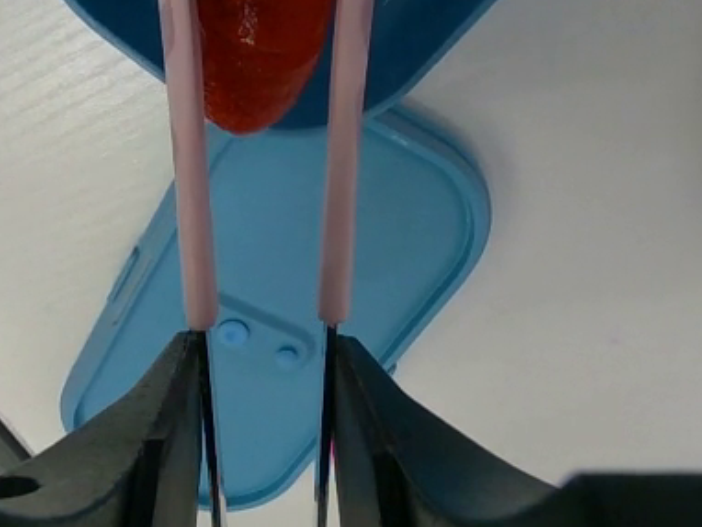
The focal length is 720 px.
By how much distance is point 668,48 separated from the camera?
0.711 ft

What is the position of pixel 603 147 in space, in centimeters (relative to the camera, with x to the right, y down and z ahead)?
(7.8, -3.6, 23.3)

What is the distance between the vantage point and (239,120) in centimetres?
15.0

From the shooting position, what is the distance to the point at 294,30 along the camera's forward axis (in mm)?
136

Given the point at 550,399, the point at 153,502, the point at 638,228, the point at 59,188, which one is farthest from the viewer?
the point at 550,399

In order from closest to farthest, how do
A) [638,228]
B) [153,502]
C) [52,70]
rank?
1. [153,502]
2. [52,70]
3. [638,228]

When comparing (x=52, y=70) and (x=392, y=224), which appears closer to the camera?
(x=52, y=70)

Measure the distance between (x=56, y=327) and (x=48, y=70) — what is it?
0.10m

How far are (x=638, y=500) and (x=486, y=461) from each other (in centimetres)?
4.9

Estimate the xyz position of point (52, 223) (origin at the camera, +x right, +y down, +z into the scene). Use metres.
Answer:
(-0.100, -0.014, 0.232)

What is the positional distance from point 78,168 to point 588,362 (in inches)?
7.84

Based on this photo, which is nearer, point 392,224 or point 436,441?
point 436,441

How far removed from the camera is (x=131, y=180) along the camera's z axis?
0.739ft

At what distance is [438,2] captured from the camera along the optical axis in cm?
18.3

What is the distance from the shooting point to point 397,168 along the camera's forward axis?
0.729 feet

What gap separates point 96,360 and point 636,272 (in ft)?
0.64

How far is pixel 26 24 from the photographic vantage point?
0.641 feet

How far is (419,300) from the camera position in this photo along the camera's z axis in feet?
0.82

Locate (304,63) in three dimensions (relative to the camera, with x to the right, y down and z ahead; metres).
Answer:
(-0.010, -0.040, 0.144)

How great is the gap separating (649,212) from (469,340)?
76 millimetres

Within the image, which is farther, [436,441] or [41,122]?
[41,122]

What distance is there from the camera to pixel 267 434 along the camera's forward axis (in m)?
0.28

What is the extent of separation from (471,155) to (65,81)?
12.7cm
